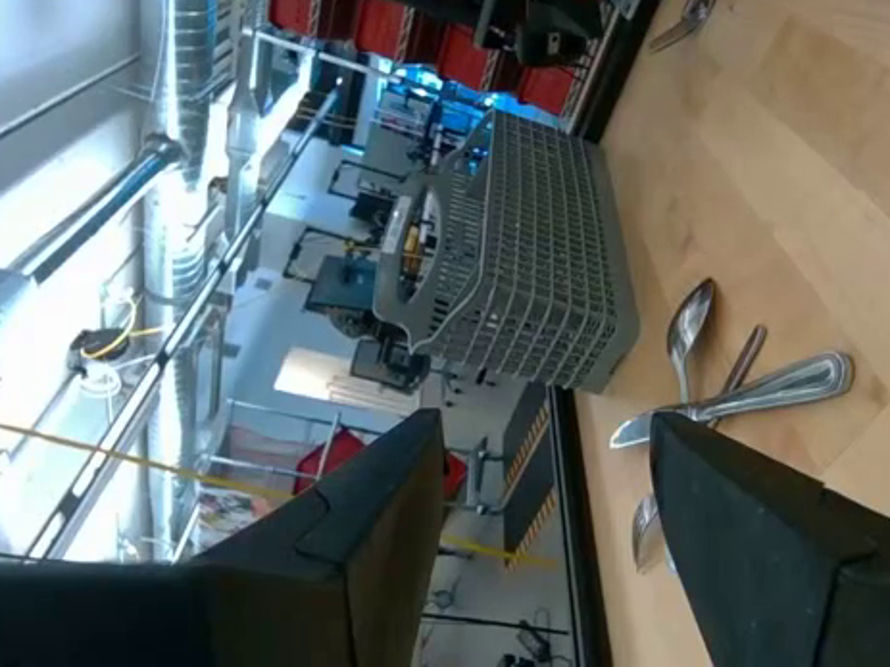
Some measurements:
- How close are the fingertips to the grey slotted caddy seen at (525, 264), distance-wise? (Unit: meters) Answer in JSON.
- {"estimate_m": 0.392}
